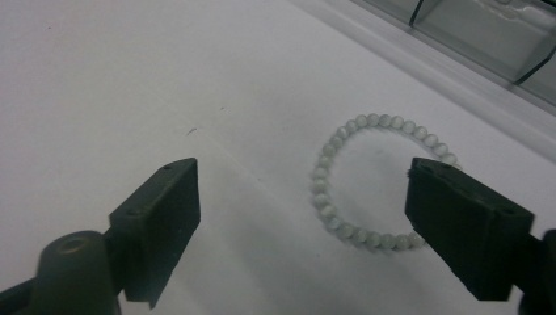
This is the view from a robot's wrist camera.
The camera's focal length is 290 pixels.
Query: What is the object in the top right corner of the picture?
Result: A clear plastic container with dividers.
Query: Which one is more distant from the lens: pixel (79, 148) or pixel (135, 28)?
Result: pixel (135, 28)
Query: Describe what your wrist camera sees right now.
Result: A bracelet of pale, shiny round beads lies in a loop on a plain white surface. Two dark gripper fingers reach in from the lower left and lower right, with the right one overlapping the view of the beads. Part of a clear plastic container with dividers shows in the top right corner.
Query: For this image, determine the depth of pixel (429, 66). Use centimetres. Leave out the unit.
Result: 15.2
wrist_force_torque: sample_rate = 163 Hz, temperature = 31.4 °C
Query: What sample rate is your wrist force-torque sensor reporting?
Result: The wrist force-torque sensor reports a sample rate of 163 Hz.
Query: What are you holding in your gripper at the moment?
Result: Nothing, the gripper is open.
